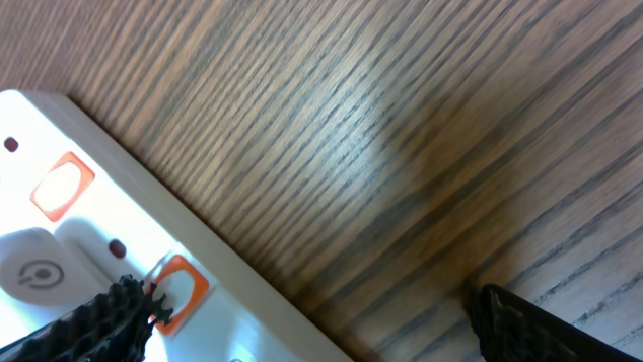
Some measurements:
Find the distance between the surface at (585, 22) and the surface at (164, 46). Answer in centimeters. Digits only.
13.0
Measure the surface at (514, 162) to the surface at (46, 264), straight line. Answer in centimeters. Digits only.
13.2
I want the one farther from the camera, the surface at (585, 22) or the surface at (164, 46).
surface at (164, 46)
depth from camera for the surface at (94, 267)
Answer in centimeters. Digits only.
10.3
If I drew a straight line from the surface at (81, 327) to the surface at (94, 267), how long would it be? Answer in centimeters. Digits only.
4.3
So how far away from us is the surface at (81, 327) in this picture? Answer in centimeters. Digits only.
6.7
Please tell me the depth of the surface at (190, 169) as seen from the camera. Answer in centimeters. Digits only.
12.2
